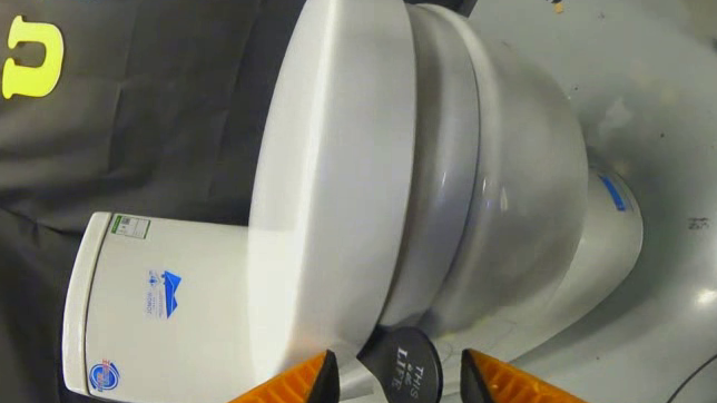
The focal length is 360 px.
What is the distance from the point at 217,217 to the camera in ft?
3.86

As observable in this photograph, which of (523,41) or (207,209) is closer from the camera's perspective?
(523,41)

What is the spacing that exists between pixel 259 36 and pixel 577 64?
0.78 meters

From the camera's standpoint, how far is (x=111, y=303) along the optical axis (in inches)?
16.18

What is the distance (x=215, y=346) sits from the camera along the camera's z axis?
0.43 meters

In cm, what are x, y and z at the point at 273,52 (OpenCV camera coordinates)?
(-24.4, -46.3, 90.6)

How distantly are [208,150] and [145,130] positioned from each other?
0.732ft

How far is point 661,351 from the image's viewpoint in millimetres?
288

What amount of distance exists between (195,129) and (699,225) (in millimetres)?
1168

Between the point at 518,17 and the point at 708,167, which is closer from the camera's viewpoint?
the point at 708,167

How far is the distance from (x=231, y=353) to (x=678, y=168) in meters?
0.64

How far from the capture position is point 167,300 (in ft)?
1.47

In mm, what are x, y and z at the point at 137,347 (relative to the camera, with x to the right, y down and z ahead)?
(-303, 218, 384)

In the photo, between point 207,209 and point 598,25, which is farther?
point 207,209

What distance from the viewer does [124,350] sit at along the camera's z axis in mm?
373

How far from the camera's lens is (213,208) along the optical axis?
1.16m

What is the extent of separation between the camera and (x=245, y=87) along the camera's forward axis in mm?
954

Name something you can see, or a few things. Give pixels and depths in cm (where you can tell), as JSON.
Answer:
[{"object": "tank", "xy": [158, 313], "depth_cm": 43.1}, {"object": "dark round disc", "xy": [403, 371]}]
